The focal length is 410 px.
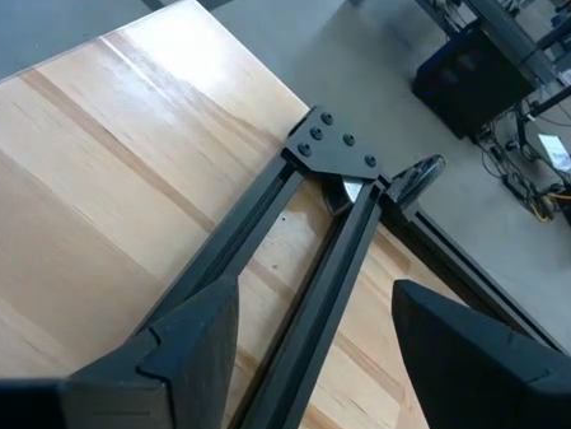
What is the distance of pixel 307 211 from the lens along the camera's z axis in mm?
248

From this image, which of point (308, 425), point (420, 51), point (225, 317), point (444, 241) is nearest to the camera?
point (225, 317)

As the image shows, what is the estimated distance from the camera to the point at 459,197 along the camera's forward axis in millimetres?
1961

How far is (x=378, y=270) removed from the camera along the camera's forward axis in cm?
25.9

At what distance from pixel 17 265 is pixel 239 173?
0.12 meters

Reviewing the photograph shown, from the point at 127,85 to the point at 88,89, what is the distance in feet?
0.07

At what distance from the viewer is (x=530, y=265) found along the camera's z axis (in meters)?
2.01

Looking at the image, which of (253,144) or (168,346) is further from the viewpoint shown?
(253,144)

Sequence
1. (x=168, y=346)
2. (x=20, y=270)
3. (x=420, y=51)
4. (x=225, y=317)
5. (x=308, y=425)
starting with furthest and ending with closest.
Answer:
(x=420, y=51)
(x=308, y=425)
(x=20, y=270)
(x=225, y=317)
(x=168, y=346)

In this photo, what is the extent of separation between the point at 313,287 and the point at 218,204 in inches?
2.60

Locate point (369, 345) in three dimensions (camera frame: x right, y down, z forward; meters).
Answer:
(0.046, 0.072, 0.226)

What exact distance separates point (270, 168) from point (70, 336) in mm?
131

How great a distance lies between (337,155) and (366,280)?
0.08 meters

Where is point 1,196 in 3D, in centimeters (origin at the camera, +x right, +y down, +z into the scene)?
(-11.5, -0.7, 16.4)

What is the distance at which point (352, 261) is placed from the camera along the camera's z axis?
23.3cm

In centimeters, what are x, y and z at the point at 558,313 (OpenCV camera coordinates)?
(128.5, 46.7, 192.6)

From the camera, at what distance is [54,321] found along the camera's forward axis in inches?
5.94

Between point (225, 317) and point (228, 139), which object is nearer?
point (225, 317)

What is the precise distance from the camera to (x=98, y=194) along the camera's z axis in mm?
186

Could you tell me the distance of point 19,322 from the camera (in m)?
0.14

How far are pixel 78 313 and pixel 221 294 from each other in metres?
0.09

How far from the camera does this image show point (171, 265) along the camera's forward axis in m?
0.19

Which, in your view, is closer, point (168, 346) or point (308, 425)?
point (168, 346)
